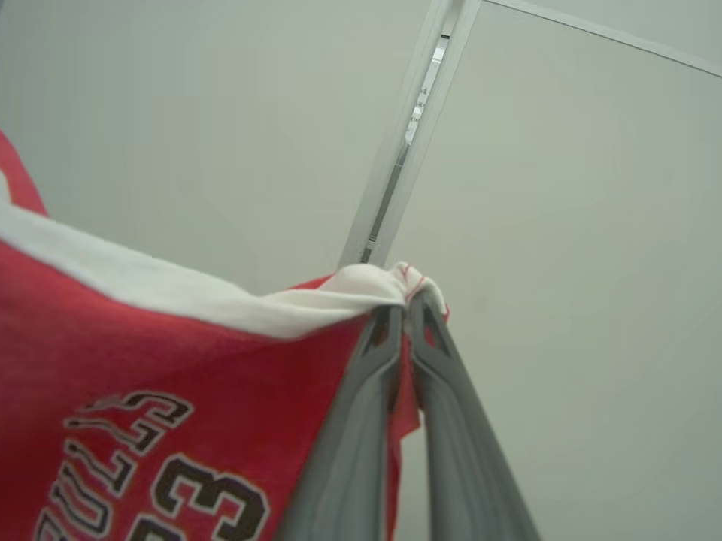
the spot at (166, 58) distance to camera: 79.1 cm.
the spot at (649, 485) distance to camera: 60.7 cm.
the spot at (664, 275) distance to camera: 59.5 cm.
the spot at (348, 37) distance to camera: 70.7 cm.
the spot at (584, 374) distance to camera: 63.0 cm.
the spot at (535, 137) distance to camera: 64.0 cm.
